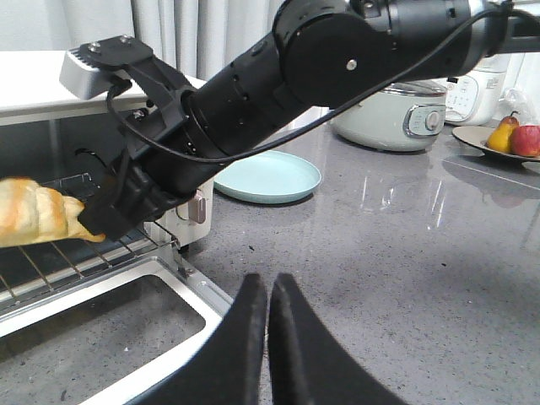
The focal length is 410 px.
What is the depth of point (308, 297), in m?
0.442
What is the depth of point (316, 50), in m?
0.228
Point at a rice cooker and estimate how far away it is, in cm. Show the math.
Pixel: (392, 114)
Endpoints: (330, 123), (444, 114)
Apparent span = √((444 - 330)² + (123 - 114)²) = 114 px
Real span ≈ 24.0 cm
Depth = focal length · real span / apparent span = 410 · 24.0 / 114 = 86.3 cm
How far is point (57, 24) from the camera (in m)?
0.552
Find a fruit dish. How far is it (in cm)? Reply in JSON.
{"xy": [475, 135], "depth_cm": 97.0}
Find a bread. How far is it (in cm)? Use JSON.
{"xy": [34, 211], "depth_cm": 29.9}
